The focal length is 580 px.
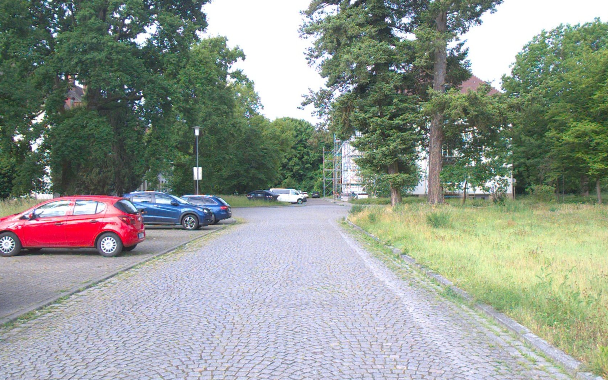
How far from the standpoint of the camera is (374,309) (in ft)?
24.2

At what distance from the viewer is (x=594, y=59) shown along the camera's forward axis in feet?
137

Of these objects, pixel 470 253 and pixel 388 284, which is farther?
pixel 470 253

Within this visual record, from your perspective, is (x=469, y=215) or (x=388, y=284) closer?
(x=388, y=284)

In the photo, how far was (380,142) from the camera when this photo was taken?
3667 cm

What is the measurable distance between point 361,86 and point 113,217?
26864 mm

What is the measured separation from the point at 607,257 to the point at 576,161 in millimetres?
34558

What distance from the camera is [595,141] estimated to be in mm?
38486

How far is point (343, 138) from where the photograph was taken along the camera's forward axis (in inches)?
1525

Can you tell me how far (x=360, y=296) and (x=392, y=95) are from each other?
29366 millimetres

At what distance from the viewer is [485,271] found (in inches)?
374

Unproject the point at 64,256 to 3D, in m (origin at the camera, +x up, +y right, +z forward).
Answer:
(-1.58, -5.96, 14.56)

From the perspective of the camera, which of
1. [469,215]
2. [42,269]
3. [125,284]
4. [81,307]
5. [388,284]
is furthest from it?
[469,215]

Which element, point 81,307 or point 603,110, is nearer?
point 81,307

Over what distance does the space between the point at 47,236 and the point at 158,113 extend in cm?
3198

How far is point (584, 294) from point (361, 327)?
3.19m

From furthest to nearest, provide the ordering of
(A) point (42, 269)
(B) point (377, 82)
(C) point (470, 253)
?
(B) point (377, 82), (A) point (42, 269), (C) point (470, 253)

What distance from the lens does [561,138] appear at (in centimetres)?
3967

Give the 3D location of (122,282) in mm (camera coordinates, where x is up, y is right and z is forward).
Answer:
(-1585, -3243, 10442)

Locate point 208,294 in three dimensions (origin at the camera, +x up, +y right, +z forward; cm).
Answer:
(-148, -141, 864)

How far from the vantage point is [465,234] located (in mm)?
17217

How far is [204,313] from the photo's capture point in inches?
283

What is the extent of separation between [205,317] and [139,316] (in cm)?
85
